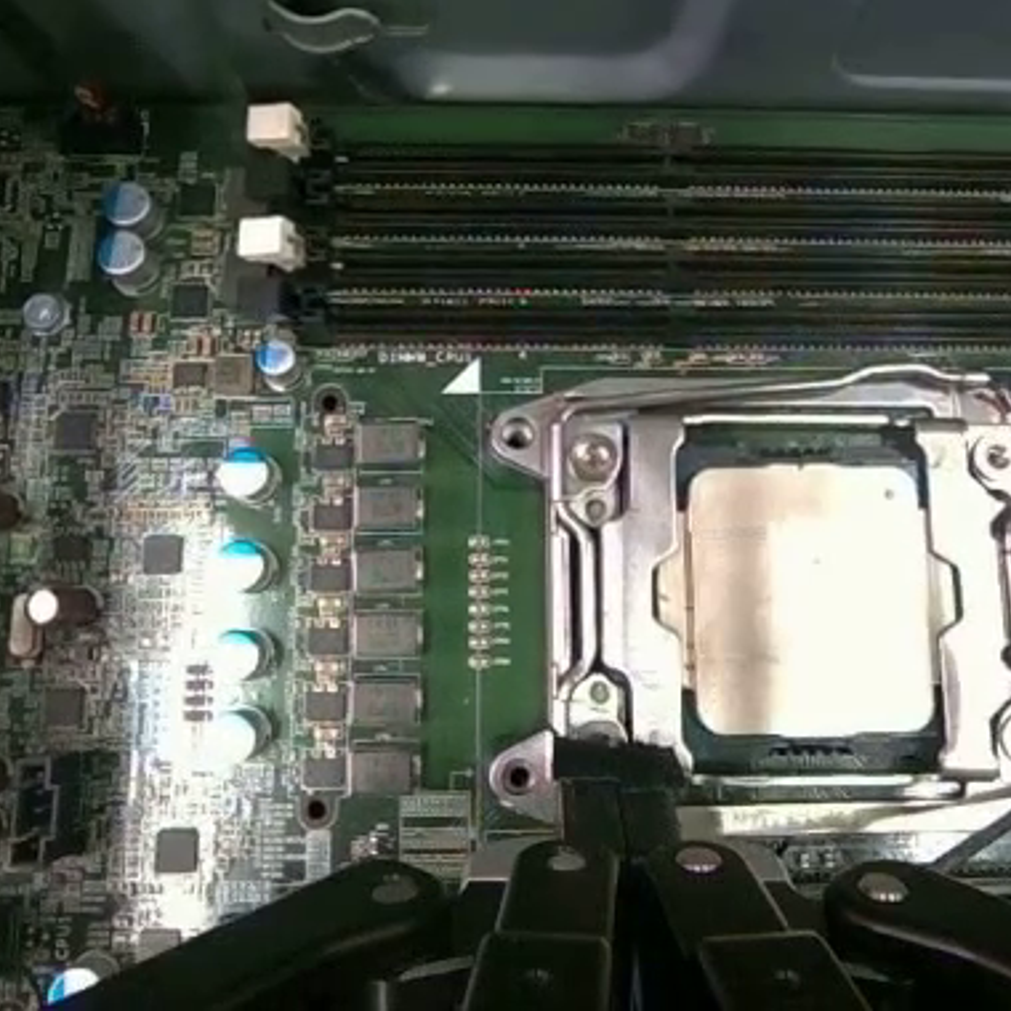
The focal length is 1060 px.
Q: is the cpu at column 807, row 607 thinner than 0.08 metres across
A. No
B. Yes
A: B.
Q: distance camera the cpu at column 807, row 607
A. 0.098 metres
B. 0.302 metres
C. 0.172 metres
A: C.
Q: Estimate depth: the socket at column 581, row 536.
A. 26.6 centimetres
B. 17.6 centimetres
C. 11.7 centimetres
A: B.
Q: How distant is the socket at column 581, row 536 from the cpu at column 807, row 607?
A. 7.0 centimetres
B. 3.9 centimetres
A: B.
